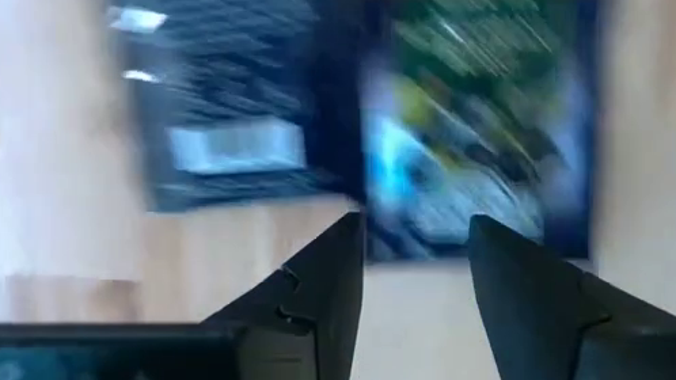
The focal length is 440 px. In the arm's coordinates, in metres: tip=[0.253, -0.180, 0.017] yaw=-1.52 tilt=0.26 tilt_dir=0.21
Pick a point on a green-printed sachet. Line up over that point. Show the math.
Green-printed sachet: pixel (483, 117)
Going straight down, the gripper lands at: (422, 224)
Offset right in the picture ≈ 0.017 m
Offset up in the picture ≈ 0.030 m
Picture right, in the arm's axes = (cos(yaw), sin(yaw)) = (cos(-1.52), sin(-1.52)) = (0.051, -0.999)
Picture up, in the arm's axes = (-sin(yaw), cos(yaw)) = (0.999, 0.051)
Move = offset right × picture right + offset up × picture up = 0.017 × (0.051, -0.999) + 0.030 × (0.999, 0.051) = (0.031, -0.015) m
Goal = tip + move = (0.253, -0.180) + (0.031, -0.015) = (0.284, -0.195) m
Length of the move = √(0.031² + (-0.015)²) = 0.034 m
Lined up already (within 0.02 m)? 0.034 ≥ 0.02, so no
